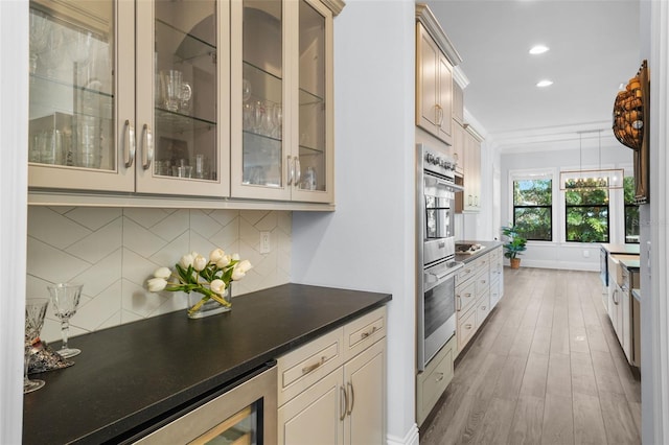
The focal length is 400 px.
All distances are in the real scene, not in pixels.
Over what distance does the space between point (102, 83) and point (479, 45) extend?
12.1 feet

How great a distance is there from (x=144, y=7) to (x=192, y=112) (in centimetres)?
33

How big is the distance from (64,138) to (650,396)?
2.07 m

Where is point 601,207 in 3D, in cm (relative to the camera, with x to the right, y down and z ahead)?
(586, -33, 869)

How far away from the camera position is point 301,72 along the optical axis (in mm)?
1932

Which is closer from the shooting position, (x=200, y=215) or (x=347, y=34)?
(x=200, y=215)

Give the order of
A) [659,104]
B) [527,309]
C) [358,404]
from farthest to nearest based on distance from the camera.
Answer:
1. [527,309]
2. [358,404]
3. [659,104]

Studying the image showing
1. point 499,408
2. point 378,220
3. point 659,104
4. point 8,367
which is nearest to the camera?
point 8,367

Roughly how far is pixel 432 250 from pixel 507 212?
8.06 metres

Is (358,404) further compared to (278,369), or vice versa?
(358,404)

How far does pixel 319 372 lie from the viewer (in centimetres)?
149

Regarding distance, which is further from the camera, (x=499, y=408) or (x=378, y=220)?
(x=499, y=408)

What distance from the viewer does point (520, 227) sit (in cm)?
947

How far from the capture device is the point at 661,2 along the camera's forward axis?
3.46 ft

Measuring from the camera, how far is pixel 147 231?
156 centimetres

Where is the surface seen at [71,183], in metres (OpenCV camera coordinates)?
(-0.68, -0.10, 1.03)

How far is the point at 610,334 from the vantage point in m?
4.25

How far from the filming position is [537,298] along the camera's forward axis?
240 inches

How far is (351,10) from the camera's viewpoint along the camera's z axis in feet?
7.00

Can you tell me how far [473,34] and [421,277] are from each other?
2647 mm

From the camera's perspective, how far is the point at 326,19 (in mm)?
2115

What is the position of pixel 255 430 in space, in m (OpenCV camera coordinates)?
(-0.24, 0.64, 1.21)

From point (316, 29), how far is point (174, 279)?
1420mm
